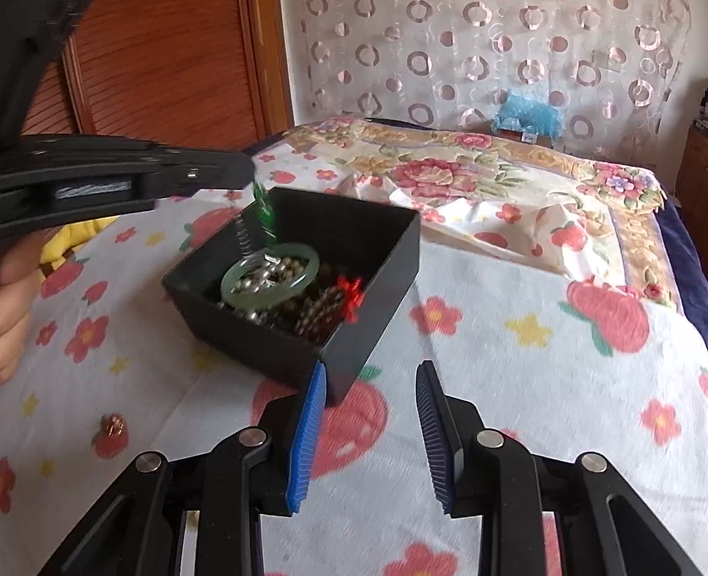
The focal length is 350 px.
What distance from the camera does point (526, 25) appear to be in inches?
49.69

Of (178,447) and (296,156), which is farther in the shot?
(296,156)

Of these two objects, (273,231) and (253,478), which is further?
(273,231)

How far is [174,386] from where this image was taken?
209 millimetres

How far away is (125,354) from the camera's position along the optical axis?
23.1cm

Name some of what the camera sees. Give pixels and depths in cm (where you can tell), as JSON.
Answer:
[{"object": "green bead chain", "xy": [262, 204]}, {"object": "black box", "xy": [373, 312], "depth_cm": 19.5}, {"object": "small copper-coloured trinket", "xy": [114, 423], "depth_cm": 18.4}, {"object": "red cord bracelet", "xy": [350, 295]}, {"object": "jade bangle", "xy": [270, 280]}]

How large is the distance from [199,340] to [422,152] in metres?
1.098

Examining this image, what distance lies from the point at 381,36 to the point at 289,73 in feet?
2.272

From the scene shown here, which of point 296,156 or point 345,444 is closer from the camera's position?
point 345,444

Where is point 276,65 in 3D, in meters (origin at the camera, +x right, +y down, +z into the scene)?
(-0.507, -1.406, 1.861)

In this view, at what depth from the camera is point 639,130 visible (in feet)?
4.124

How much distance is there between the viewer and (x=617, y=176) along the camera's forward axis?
912mm

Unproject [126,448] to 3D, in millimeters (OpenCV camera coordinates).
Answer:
(-147, 103, 173)

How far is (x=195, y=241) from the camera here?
0.338 metres

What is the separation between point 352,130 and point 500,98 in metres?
0.974

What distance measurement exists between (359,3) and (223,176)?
2092 millimetres

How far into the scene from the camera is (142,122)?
31.48 inches

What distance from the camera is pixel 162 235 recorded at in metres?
0.358
